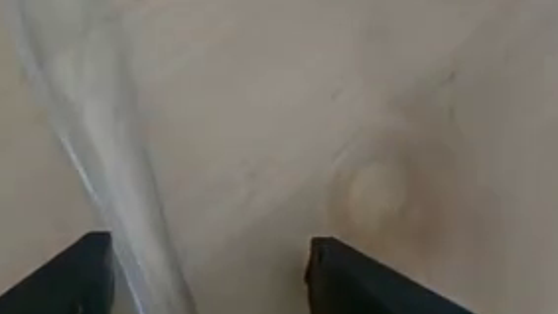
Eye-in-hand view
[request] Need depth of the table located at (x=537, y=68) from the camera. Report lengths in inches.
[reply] 5.3 in
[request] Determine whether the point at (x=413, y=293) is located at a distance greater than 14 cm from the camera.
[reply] No
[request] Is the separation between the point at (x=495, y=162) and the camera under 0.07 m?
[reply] No
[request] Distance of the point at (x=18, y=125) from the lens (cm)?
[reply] 10.3 cm
